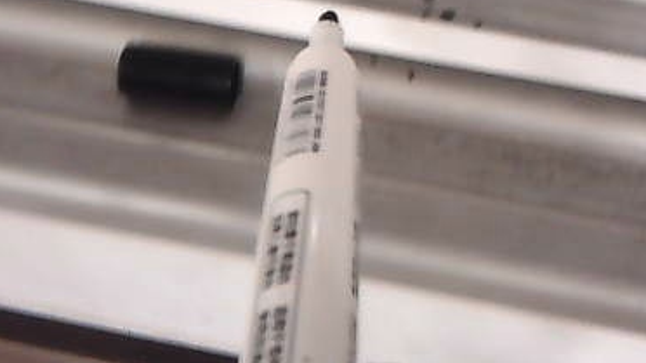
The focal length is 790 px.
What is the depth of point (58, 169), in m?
0.203
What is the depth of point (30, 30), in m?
0.235
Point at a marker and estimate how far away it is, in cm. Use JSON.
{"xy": [299, 266], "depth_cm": 10.4}
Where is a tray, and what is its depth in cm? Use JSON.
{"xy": [582, 178], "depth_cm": 21.5}
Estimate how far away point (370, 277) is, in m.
0.191
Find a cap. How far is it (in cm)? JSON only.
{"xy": [179, 73], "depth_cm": 21.7}
